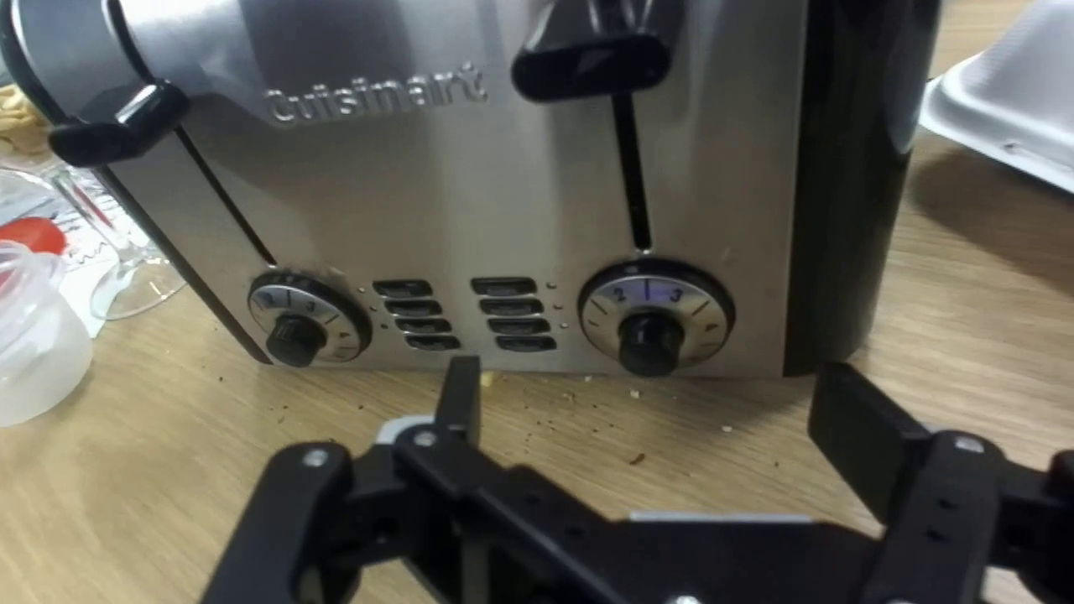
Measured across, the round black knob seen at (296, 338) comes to 2 cm.
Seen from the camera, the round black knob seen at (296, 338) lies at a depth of 24 cm.
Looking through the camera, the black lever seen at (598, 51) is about 12 cm away.
